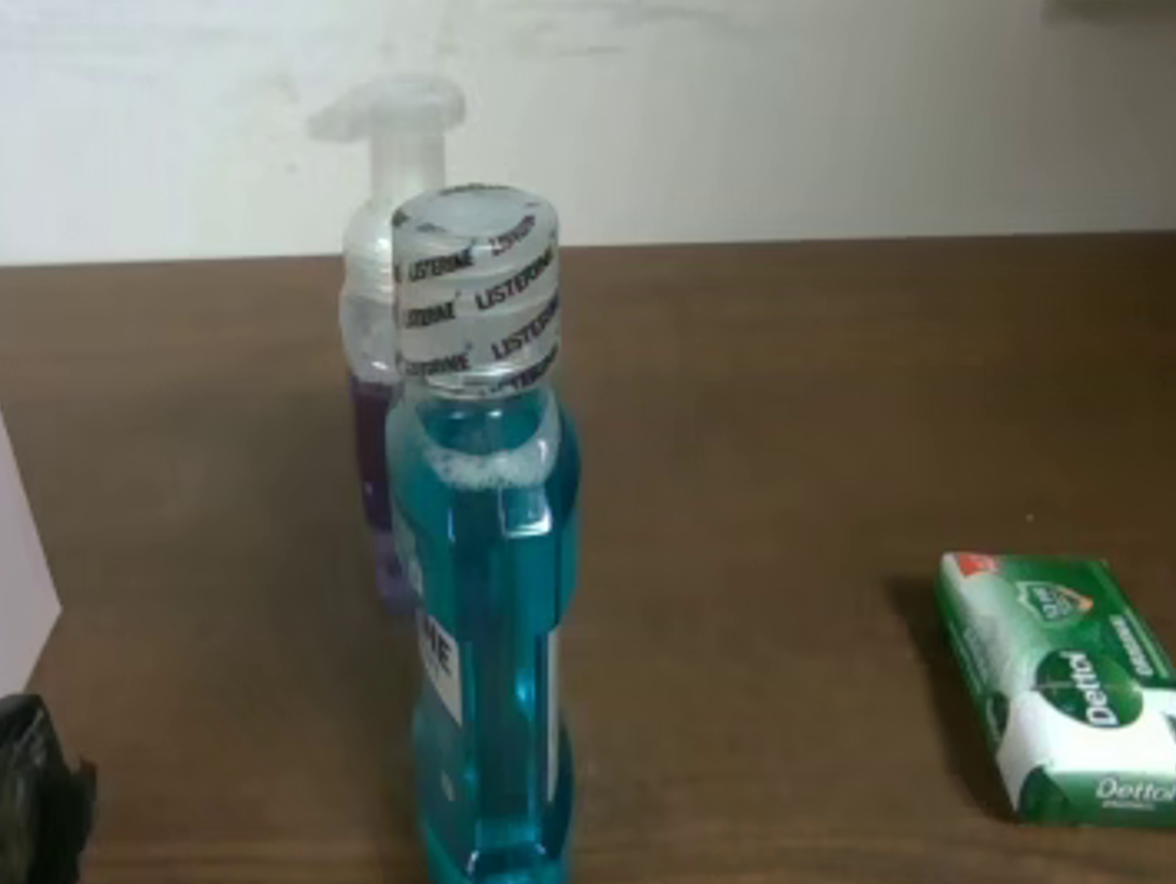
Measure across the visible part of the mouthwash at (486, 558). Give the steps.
Real span ≈ 3.4 cm
Endpoints: (405, 565), (574, 551)
Span in the image = √((574 - 405)² + (565 - 551)²) = 170 px
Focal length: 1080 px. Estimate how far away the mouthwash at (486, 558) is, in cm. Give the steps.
Depth = focal length · real span / span in the image = 1080 · 3.4 / 170 = 21.6 cm
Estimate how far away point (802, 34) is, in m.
0.599
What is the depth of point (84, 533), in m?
0.397
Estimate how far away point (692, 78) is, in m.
0.604
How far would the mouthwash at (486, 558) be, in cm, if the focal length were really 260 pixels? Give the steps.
Depth = focal length · real span / span in the image = 260 · 3.4 / 170 = 5.2 cm
